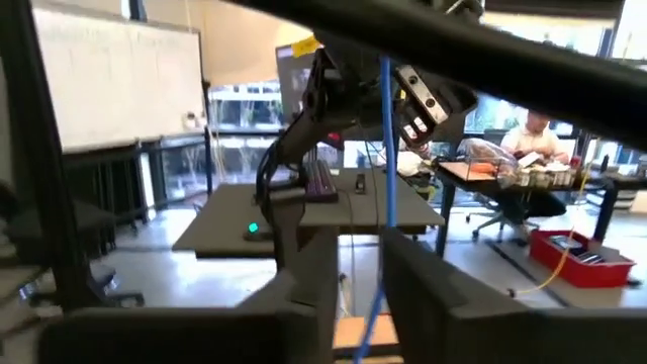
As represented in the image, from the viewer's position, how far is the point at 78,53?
214.0 cm

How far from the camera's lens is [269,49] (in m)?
3.140

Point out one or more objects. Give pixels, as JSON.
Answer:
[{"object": "cord", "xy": [391, 180]}]

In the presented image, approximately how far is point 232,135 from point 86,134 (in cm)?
124.4

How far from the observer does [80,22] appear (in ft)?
6.962

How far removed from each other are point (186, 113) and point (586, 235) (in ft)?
12.052

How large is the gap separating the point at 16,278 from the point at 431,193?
3.320 m

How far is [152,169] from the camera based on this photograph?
3.002m

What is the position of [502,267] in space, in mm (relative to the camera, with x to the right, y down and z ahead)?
(1391, 676, 2601)

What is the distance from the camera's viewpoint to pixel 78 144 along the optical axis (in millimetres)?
2246

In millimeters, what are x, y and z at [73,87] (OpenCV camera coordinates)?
(-1713, -640, 2154)

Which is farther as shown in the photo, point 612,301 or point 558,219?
point 558,219

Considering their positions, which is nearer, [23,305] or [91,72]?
[23,305]

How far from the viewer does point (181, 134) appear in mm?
2897

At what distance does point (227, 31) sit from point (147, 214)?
187.1cm

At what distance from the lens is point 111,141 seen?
242.3cm

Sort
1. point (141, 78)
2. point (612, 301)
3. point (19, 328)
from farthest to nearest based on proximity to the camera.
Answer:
point (141, 78)
point (612, 301)
point (19, 328)

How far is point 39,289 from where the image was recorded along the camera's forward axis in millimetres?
1933
